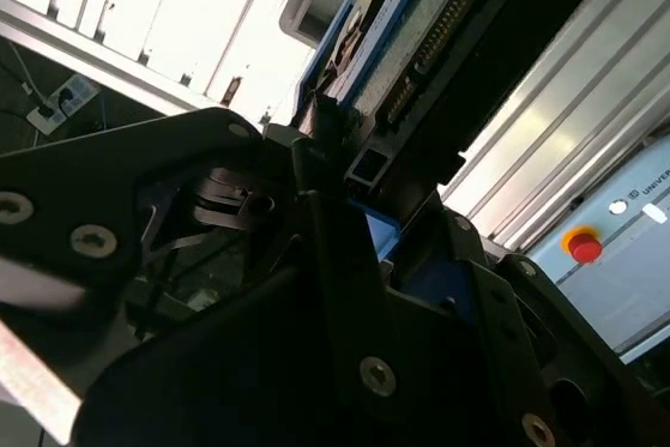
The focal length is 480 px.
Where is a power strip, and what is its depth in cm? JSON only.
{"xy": [79, 85], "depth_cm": 128.7}
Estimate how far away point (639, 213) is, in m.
0.467
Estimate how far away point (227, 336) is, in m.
0.068
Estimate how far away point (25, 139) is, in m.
1.393
